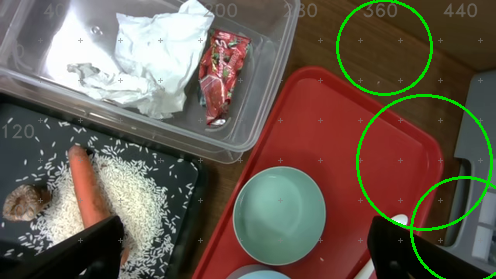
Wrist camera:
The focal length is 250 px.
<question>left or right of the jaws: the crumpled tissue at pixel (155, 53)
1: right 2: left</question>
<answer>2: left</answer>
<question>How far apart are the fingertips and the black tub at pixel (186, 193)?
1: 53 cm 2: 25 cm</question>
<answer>2: 25 cm</answer>
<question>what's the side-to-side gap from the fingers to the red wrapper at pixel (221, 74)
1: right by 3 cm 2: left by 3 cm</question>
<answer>2: left by 3 cm</answer>
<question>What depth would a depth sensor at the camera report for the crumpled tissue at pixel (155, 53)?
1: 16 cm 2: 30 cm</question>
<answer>2: 30 cm</answer>
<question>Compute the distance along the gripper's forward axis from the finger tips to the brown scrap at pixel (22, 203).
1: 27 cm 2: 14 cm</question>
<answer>2: 14 cm</answer>
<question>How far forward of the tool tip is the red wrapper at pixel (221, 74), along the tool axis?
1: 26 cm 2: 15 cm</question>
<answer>1: 26 cm</answer>
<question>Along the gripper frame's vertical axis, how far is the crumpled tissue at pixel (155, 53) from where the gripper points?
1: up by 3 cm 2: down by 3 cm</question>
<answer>1: up by 3 cm</answer>
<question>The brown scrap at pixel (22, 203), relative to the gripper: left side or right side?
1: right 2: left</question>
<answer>2: left</answer>
